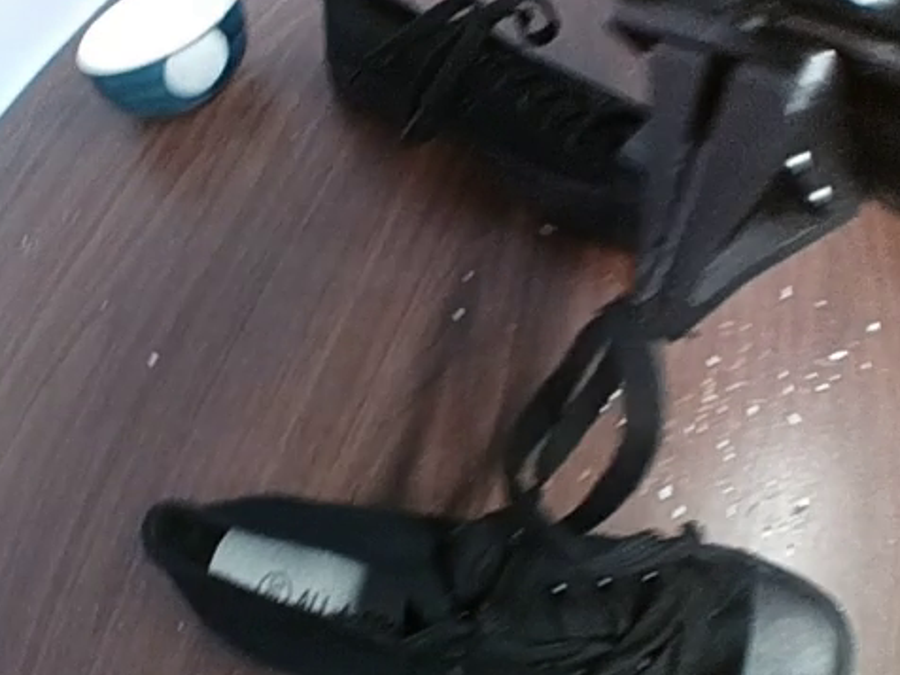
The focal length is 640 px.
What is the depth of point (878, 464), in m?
0.241
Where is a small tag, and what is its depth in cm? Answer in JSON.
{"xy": [311, 579], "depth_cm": 19.3}
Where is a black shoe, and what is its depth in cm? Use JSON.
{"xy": [433, 72], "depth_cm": 28.0}
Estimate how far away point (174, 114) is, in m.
0.371
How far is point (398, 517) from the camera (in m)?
0.213
